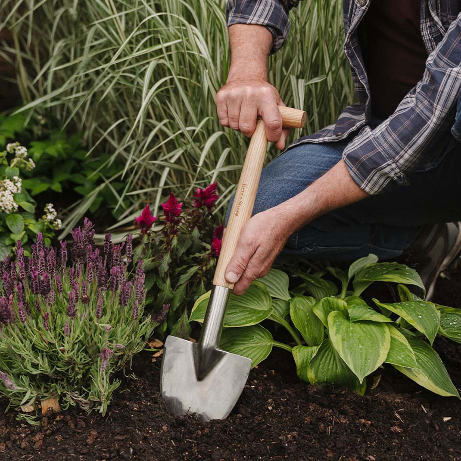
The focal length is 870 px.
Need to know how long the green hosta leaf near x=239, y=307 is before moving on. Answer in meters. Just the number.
0.13
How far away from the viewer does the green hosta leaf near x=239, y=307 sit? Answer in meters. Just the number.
1.38
